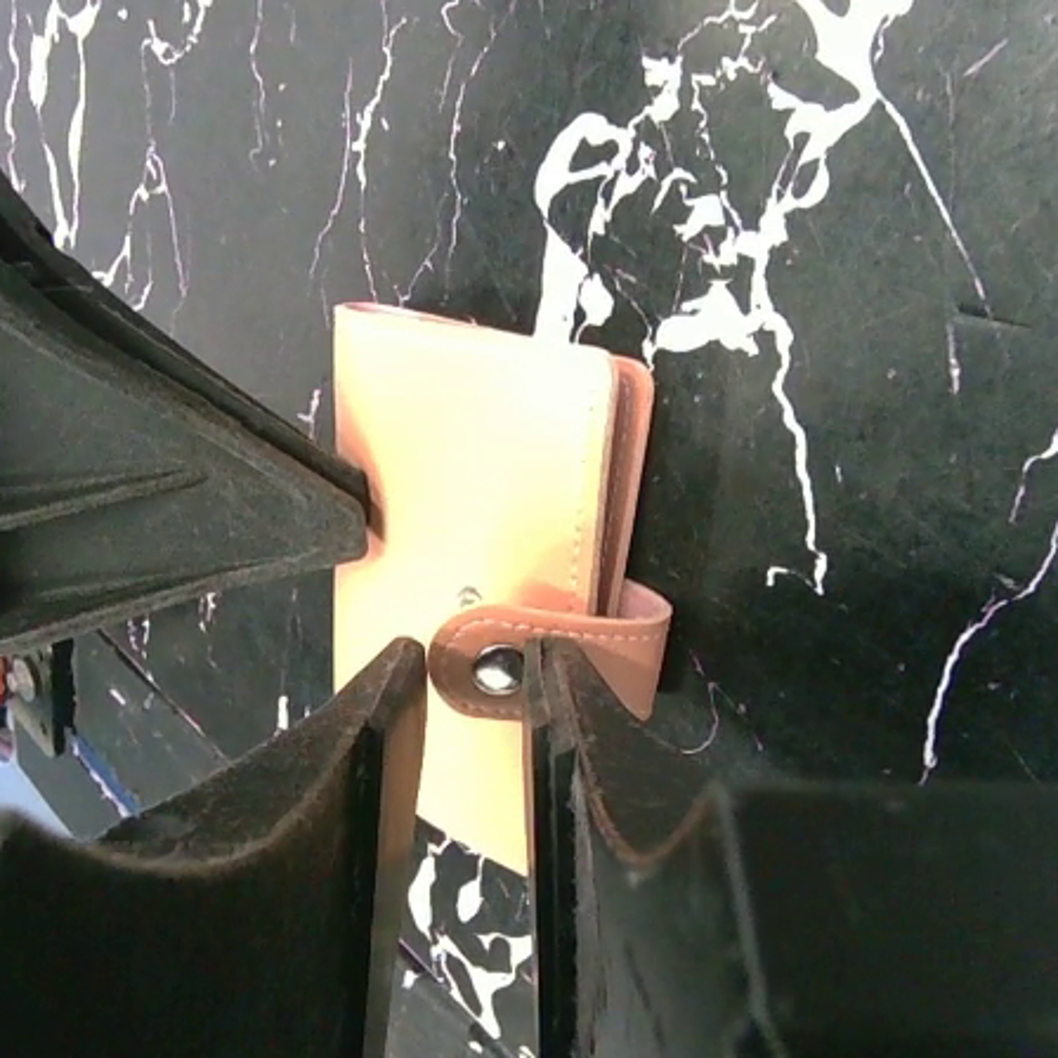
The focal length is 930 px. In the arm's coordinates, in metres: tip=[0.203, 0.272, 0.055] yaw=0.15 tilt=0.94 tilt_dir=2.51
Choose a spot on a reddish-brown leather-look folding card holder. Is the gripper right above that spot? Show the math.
Reddish-brown leather-look folding card holder: pixel (499, 445)
Going straight down, the gripper lands at: (485, 647)
Error right in the picture ≈ -0.017 m
Error up in the picture ≈ 0.029 m
Picture right, in the arm's axes = (cos(yaw), sin(yaw)) = (cos(0.15), sin(0.15)) = (0.989, 0.149)
Picture up, in the arm's axes = (-sin(yaw), cos(yaw)) = (-0.149, 0.989)
Move = error right · picture right + error up · picture up = -0.017 · (0.989, 0.149) + 0.029 · (-0.149, 0.989) = (-0.021, 0.026) m
Target = tip + move = (0.203, 0.272) + (-0.021, 0.026) = (0.182, 0.298) m
Distance to move = √((-0.021)² + 0.026²) = 0.033 m
Lined up (within 0.02 m)? 0.033 ≥ 0.02, so no
